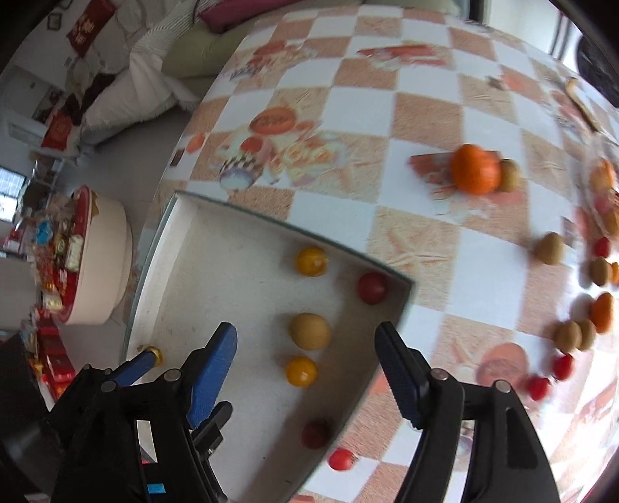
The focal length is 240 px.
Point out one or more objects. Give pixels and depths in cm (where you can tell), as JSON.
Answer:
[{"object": "red tomato", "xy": [373, 287], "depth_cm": 14.1}, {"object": "round white stool", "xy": [103, 264], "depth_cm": 82.2}, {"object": "kiwi", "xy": [510, 176]}, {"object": "table", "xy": [421, 111], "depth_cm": 17.4}, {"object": "yellow tomato", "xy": [301, 371], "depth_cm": 14.1}]

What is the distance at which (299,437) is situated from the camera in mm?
145

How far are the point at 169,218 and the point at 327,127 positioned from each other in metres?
0.164

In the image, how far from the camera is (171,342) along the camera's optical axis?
195mm

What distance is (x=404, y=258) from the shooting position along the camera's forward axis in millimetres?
158

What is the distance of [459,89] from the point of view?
167 mm

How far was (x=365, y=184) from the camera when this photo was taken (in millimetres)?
176

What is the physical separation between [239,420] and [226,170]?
0.230 meters

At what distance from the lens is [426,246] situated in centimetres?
15.5

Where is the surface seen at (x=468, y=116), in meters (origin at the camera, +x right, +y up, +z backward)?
(0.146, 0.127, -0.160)

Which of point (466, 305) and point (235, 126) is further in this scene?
point (235, 126)

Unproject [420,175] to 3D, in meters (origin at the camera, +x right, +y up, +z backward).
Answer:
(0.085, 0.059, -0.165)

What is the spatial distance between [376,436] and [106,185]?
80.83 inches

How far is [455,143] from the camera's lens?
16.1cm

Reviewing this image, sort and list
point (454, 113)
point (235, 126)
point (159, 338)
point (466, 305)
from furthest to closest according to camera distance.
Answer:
point (235, 126), point (159, 338), point (454, 113), point (466, 305)

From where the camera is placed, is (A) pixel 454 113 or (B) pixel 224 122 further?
(B) pixel 224 122

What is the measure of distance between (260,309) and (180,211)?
0.394 feet

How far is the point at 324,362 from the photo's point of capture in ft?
0.507
